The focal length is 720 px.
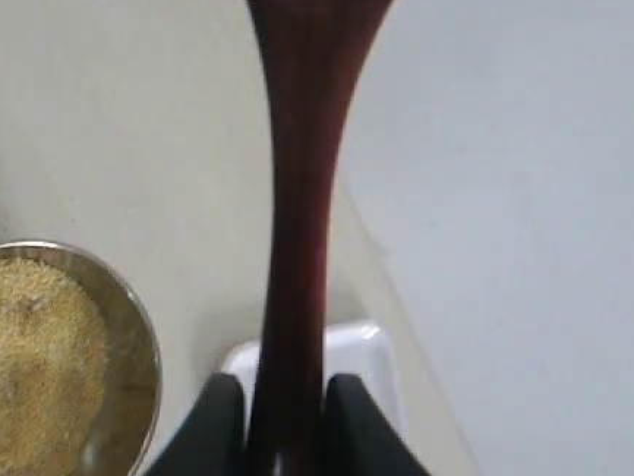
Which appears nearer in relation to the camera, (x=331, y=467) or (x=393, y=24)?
(x=331, y=467)

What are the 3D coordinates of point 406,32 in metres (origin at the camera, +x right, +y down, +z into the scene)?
(0.064, -0.148, 0.525)

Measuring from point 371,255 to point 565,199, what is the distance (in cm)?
17.6

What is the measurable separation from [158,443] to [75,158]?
181 millimetres

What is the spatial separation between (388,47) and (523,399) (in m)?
0.320

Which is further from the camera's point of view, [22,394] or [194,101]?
[194,101]

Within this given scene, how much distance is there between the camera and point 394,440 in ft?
0.310

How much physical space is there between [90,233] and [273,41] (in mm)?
342

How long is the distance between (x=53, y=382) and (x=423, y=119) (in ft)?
1.086

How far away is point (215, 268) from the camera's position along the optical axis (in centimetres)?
49.8

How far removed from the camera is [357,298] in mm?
611

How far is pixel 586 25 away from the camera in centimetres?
45.7

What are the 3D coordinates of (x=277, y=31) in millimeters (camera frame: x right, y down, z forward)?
(-6, -32, 110)

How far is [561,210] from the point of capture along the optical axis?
20.70 inches

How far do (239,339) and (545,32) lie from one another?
11.31 inches

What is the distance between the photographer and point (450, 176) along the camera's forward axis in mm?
562

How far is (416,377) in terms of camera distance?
2.161ft

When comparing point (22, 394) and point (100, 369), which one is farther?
point (100, 369)

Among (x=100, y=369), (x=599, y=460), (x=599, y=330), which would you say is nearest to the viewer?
(x=100, y=369)

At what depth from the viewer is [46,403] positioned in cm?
35.2

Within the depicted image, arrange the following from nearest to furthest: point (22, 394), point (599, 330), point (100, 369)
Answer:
1. point (22, 394)
2. point (100, 369)
3. point (599, 330)

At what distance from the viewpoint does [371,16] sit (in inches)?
4.35

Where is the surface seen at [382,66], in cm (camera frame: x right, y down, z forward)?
(5.0, -13.0, 54.9)
